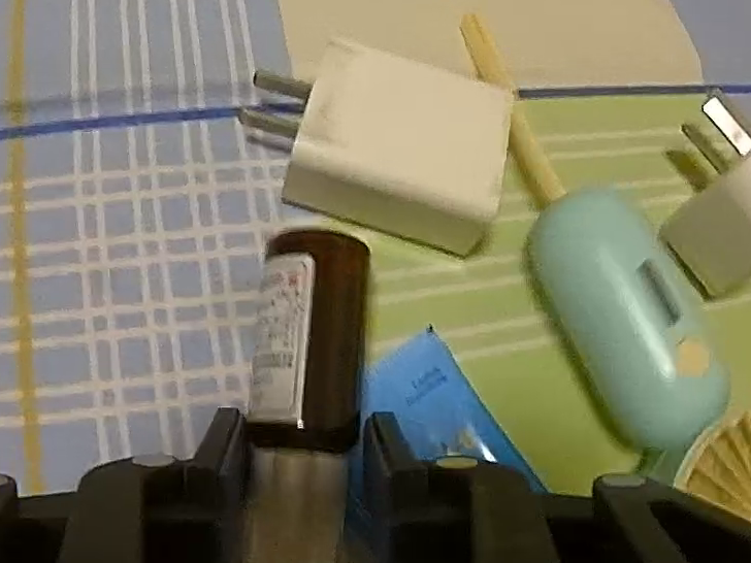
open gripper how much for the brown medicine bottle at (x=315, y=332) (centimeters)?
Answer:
2.2
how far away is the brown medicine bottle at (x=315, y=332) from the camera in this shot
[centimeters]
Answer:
14.9
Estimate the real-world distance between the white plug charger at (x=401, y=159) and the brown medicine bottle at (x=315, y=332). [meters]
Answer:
0.052
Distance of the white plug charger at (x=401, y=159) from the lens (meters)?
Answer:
0.179
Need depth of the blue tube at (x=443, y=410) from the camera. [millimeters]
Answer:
176
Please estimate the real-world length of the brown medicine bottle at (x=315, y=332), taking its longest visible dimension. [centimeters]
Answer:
4.5
